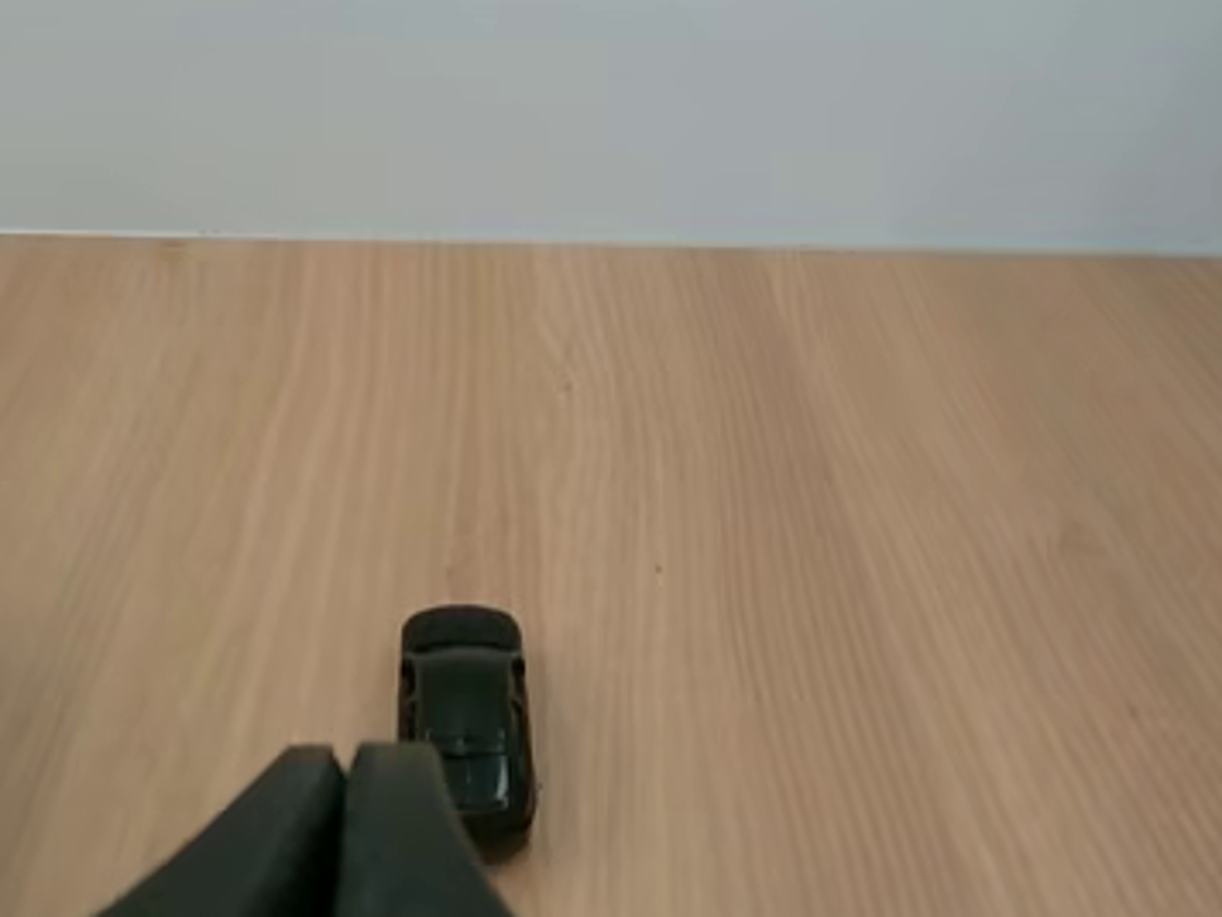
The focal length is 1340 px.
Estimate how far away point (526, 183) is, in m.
0.475
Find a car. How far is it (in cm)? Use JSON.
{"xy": [468, 716], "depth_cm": 27.2}
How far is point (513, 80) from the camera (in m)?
0.453
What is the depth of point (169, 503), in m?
0.360
